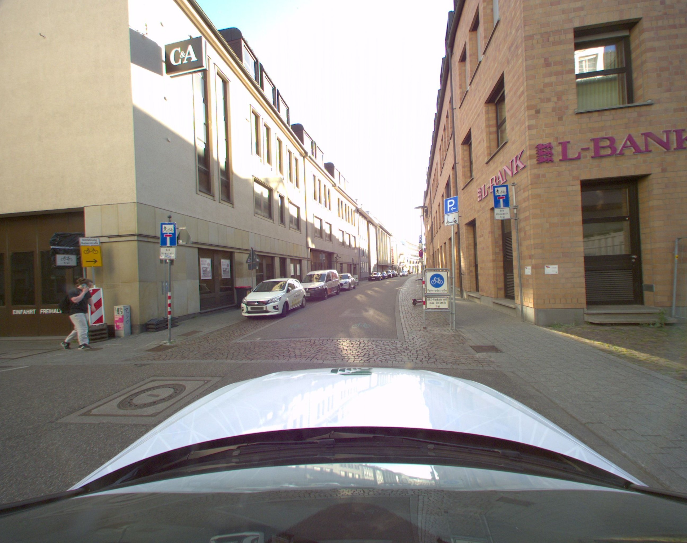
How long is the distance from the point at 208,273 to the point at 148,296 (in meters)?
2.96

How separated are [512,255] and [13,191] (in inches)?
634

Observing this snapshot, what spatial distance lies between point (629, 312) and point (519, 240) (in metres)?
2.91

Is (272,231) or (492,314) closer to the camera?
(492,314)

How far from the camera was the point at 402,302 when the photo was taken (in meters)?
12.5

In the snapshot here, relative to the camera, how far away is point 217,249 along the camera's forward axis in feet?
37.7

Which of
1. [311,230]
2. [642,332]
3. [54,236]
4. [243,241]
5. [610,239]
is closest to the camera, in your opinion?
[642,332]

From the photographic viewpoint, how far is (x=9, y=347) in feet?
24.1

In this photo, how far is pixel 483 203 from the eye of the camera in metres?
9.72

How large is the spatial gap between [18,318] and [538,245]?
54.6ft

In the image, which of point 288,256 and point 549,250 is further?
point 288,256

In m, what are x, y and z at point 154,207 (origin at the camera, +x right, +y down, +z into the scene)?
(-6.41, -2.05, 8.51)

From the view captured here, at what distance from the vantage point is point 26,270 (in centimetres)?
1057

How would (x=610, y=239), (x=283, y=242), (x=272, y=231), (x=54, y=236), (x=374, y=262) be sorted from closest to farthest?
(x=610, y=239)
(x=54, y=236)
(x=272, y=231)
(x=283, y=242)
(x=374, y=262)

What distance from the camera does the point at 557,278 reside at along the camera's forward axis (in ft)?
21.3

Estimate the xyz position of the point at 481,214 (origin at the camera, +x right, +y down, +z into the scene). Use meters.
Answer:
(5.17, -2.14, 9.99)

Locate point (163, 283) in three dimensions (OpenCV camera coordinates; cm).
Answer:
(-625, 46, 867)

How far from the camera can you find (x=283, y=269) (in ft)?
59.6

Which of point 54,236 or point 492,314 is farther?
point 54,236

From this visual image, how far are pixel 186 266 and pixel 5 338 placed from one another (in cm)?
617

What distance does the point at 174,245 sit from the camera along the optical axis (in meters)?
6.86

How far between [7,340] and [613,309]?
17.8 meters

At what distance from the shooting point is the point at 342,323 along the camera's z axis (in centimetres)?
784
